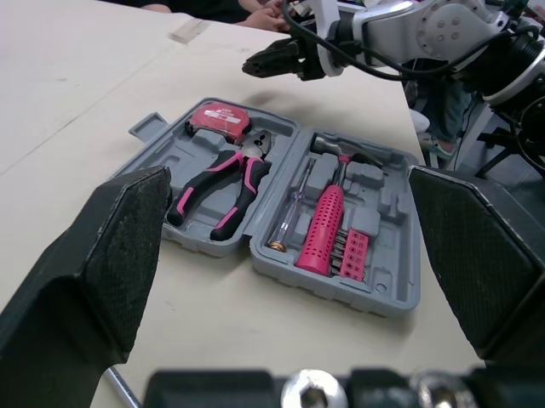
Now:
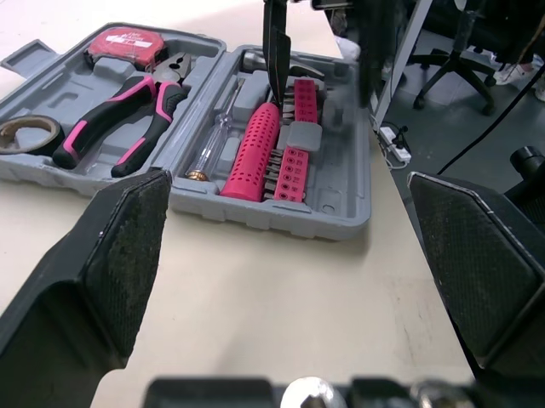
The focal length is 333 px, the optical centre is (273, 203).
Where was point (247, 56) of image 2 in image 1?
[318, 139]
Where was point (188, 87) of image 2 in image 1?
[269, 164]
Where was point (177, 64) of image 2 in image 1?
[260, 140]
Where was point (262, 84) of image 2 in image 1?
[330, 167]
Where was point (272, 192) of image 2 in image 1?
[338, 269]
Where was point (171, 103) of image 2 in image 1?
[256, 177]
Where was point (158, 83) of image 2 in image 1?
[246, 158]
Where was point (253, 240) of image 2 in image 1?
[316, 306]
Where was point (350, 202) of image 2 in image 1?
[401, 285]
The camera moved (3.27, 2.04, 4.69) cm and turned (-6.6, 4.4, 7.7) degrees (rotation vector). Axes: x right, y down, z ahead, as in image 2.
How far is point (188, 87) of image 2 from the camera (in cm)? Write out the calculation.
Match in image 1: (269, 164)
Lens distortion: small
Corrected for the turn = (269, 164) rotated by (6.6, -4.4, -7.7) degrees = (235, 127)
Shift in x = 235 − 188 = 47 px
Pixels from centre = 235 − 273 = -38 px
Depth = (focal length × move right − pixels from centre × move ahead) / shift = (333 × 3.27 − (-38) × 4.69) / 47 = (1088.91 − (-178.22)) / 47 = 1267.13 / 47 = 27.0 cm
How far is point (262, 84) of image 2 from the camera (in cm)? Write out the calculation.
Match in image 1: (330, 167)
Lens distortion: small
Corrected for the turn = (330, 167) rotated by (6.6, -4.4, -7.7) degrees = (297, 122)
Shift in y = 122 − 84 = 38 px
Pixels from centre = 122 − 203 = -81 px
Depth = (focal length × move down − pixels from centre × move ahead) / shift = (333 × 2.04 − (-81) × 4.69) / 38 = (679.32 − (-379.89)) / 38 = 1059.21 / 38 = 27.9 cm
